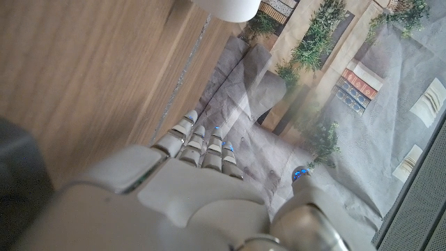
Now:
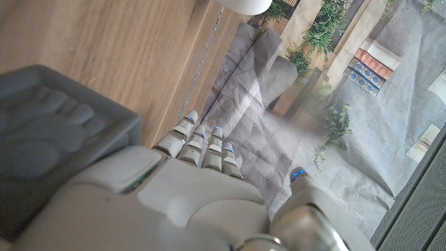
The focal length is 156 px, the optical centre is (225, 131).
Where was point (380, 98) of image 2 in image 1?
[366, 117]
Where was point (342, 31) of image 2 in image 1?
[329, 51]
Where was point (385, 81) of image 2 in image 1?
[370, 101]
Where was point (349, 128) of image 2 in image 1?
[337, 146]
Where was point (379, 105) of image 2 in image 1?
[365, 124]
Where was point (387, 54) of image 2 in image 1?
[371, 75]
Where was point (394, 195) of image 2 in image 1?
[383, 216]
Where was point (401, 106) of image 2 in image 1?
[385, 126]
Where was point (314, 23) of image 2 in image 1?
[303, 41]
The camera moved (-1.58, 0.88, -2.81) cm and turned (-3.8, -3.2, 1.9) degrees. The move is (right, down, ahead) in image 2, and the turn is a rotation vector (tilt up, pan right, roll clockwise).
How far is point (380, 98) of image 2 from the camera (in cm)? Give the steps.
In image 1: (366, 117)
Lens distortion: small
Corrected for the turn = (366, 117) rotated by (3.8, 3.2, -1.9) degrees = (383, 100)
Shift in x = 383 - 380 = 3 px, too small to triangulate
Depth by eye ~ 56.4 cm
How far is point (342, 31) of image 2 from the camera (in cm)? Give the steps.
In image 1: (329, 51)
Lens distortion: small, but non-square pixels can throw off triangulation
Depth by eye ~ 54.2 cm
